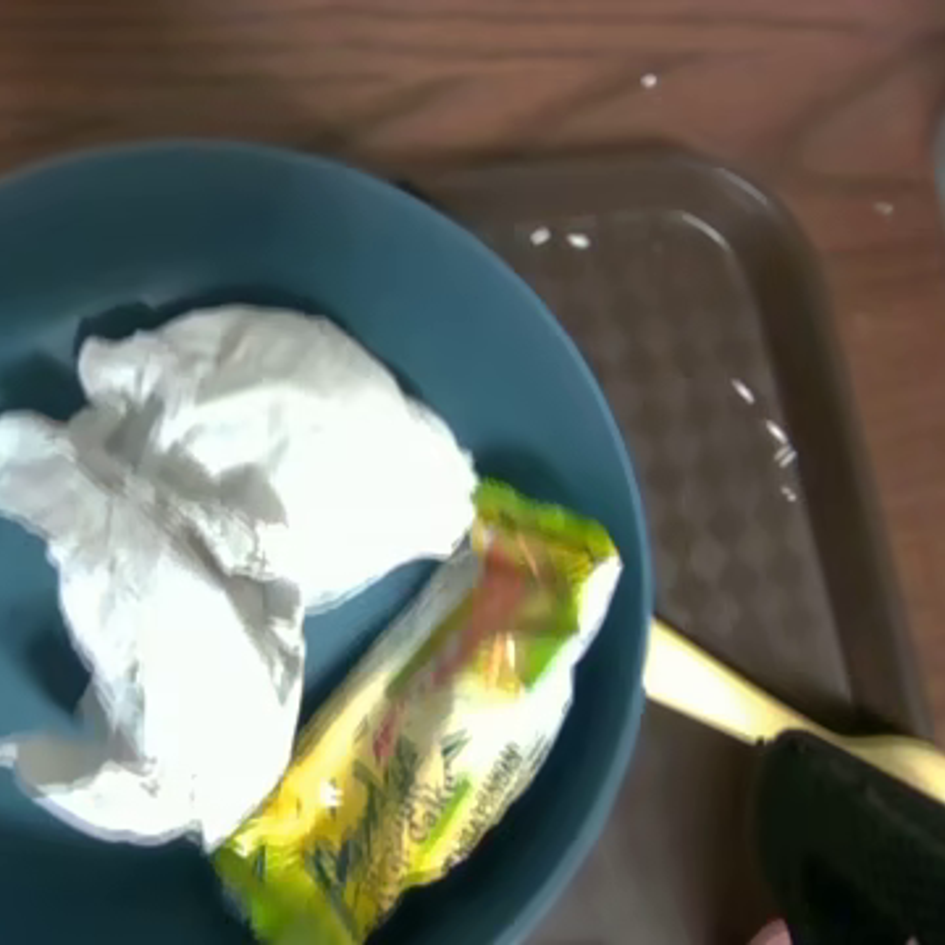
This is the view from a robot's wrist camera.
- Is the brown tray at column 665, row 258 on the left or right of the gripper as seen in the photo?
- right
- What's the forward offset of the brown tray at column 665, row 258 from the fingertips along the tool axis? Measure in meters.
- 0.205 meters
